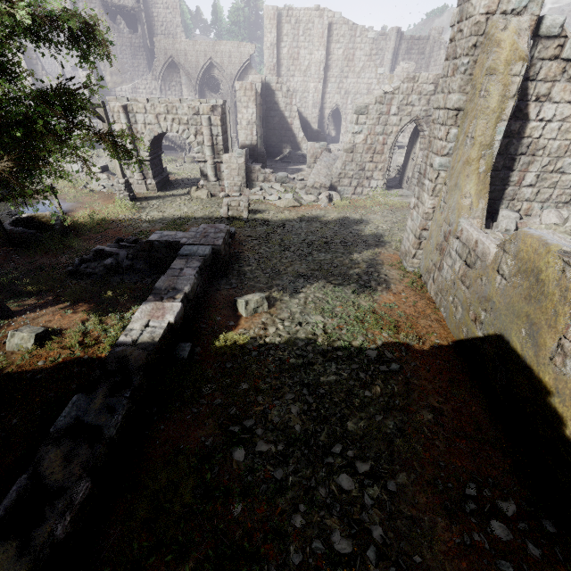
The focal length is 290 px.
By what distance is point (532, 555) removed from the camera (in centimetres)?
354

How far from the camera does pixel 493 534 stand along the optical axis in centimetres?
364

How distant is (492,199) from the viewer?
28.2 ft

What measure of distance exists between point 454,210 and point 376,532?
23.4 ft

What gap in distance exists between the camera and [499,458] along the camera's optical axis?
14.9 feet

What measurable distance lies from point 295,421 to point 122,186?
16.0 m

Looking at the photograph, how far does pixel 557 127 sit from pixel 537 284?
600 centimetres

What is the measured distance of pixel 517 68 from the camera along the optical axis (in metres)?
6.14

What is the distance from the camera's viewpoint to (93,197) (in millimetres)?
16391

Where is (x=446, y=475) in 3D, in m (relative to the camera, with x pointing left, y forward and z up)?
(-2.38, 4.21, -2.80)

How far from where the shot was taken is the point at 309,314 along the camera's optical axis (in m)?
7.68

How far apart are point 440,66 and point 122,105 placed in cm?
3468

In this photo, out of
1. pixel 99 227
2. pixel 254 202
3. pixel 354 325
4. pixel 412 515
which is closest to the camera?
pixel 412 515

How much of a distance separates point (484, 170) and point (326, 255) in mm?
5282

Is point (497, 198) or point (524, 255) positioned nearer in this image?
point (524, 255)

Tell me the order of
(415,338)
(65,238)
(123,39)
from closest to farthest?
(415,338), (65,238), (123,39)

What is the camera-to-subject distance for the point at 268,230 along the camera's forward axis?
12.8m

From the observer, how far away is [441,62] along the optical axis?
32.2 metres

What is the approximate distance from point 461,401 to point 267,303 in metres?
4.83

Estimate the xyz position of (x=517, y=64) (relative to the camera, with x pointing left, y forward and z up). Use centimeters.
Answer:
(-496, 611, 473)

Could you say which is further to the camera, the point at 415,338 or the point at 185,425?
the point at 415,338

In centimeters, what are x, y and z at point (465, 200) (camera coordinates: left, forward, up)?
(-447, 709, 212)

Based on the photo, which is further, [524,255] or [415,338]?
[415,338]
